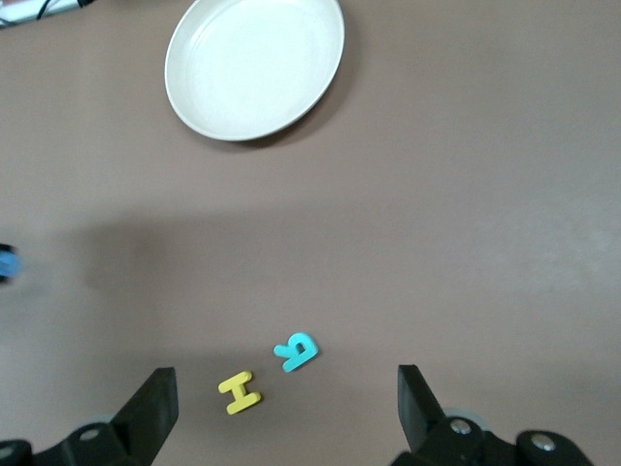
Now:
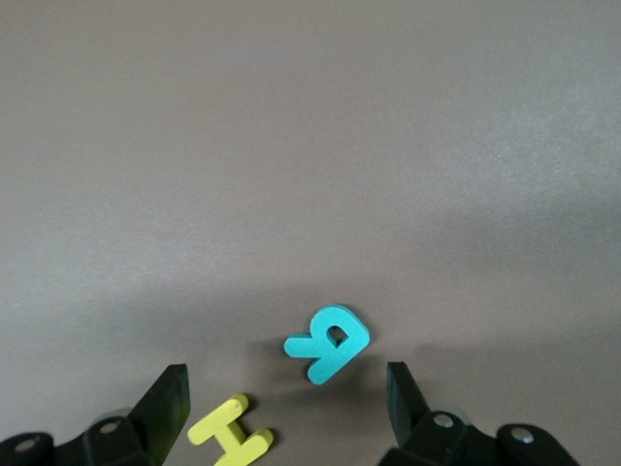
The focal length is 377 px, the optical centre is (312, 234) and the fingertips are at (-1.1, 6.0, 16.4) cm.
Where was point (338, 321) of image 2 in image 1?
[302, 341]
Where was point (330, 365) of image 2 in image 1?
[294, 362]
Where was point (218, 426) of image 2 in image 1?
[234, 385]
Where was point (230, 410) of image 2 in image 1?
[241, 377]
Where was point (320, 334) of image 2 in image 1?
[292, 346]
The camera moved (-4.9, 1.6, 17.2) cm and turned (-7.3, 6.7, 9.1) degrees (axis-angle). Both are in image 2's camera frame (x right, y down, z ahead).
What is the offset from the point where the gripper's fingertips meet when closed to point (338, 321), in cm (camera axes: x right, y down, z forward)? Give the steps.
Match in image 1: (302, 341)
Lens distortion: small
Corrected for the turn = (302, 341) rotated by (7.3, -6.7, -9.1) degrees = (272, 295)
Parallax in x = 272 - 338 = -66 px
Pixels from centre = 272 - 312 = -40 px
Depth = (focal length * move right - pixels from centre * move ahead) / parallax = (377 * (-4.9) - (-40) * 17.2) / (-66) = (-1847.3 - (-688)) / (-66) = -1159.3 / (-66) = 17.6 cm
Right of the camera = (x - centre x) * depth / focal length = (338 - 312) * 17.6 / 377 = 1.2 cm
Down from the camera = (y - centre y) * depth / focal length = (321 - 234) * 17.6 / 377 = 4.1 cm
Offset = (right, down, depth) - fingertips = (1.2, 4.1, 17.6) - (-1.1, 6.0, 16.4) = (2.3, -1.9, 1.2) cm
Between the fingers? maybe
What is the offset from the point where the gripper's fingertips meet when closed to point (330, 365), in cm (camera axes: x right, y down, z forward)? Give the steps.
Match in image 1: (294, 362)
Lens distortion: small
Corrected for the turn = (294, 362) rotated by (7.3, -6.7, -9.1) degrees = (267, 316)
Parallax in x = 267 - 330 = -63 px
Pixels from centre = 267 - 312 = -45 px
Depth = (focal length * move right - pixels from centre * move ahead) / parallax = (377 * (-4.9) - (-45) * 17.2) / (-63) = (-1847.3 - (-774)) / (-63) = -1073.3 / (-63) = 17.0 cm
Right of the camera = (x - centre x) * depth / focal length = (330 - 312) * 17.0 / 377 = 0.8 cm
Down from the camera = (y - centre y) * depth / focal length = (365 - 234) * 17.0 / 377 = 5.9 cm
Offset = (right, down, depth) - fingertips = (0.8, 5.9, 17.0) - (-1.1, 6.0, 16.4) = (1.9, -0.1, 0.6) cm
Between the fingers? maybe
